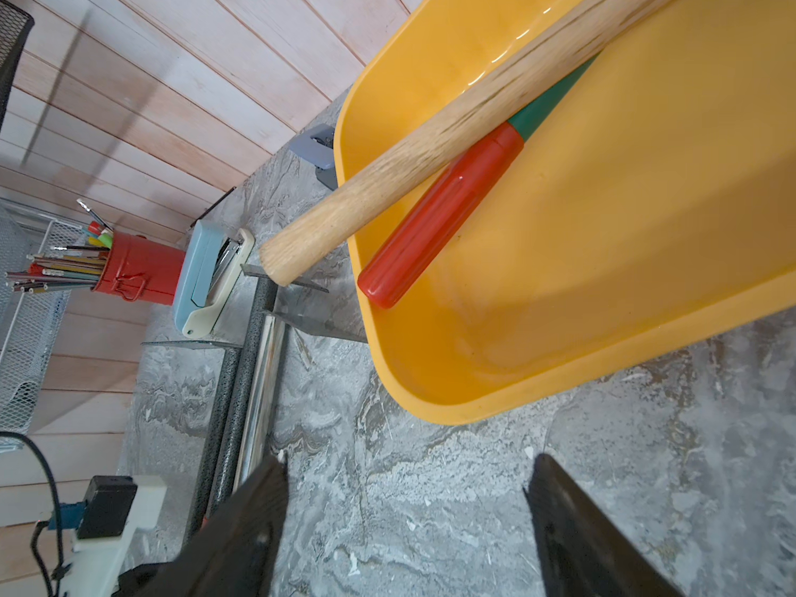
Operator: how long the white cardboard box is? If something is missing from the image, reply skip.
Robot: skip
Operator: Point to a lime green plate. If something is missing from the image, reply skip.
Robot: skip
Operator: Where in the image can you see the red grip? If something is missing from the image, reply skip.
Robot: (433, 218)
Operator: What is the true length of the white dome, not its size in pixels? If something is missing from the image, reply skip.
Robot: skip
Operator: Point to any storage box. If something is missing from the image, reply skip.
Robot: (417, 395)
